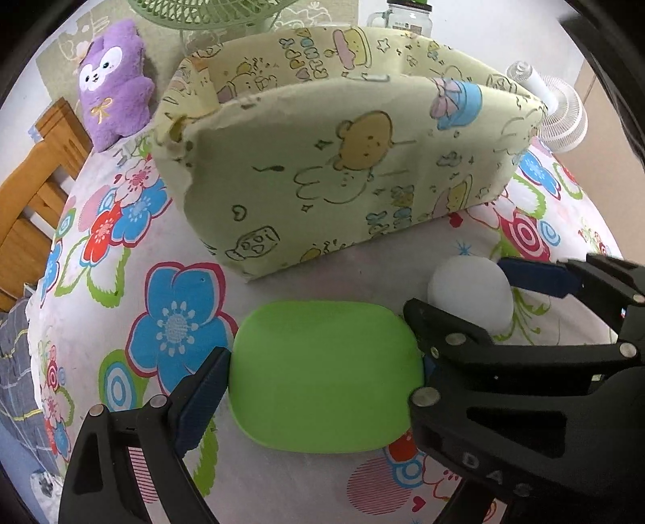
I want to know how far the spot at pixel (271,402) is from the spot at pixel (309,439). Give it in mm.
~23 millimeters
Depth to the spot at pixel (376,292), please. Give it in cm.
~13.2 centimeters
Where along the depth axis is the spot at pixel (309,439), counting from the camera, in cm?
~9.0 centimeters
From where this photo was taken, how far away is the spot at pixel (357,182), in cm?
~8.8 centimeters
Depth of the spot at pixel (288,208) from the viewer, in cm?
~8.8 centimeters
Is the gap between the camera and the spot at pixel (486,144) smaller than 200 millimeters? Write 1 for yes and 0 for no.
1
